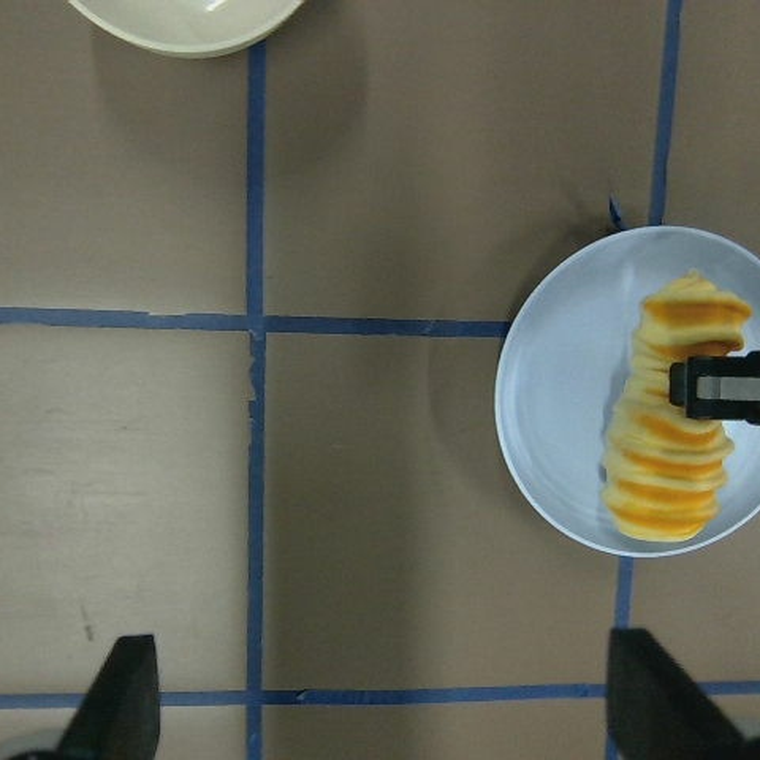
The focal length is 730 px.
| the plate located at (564, 360) sideways correction | Right 13.5 centimetres. |
| the plate located at (564, 360) depth along approach from the jaw tips | 30.0 centimetres. |
| EE vertical move in image to aim at the plate located at (564, 360) | Up. |
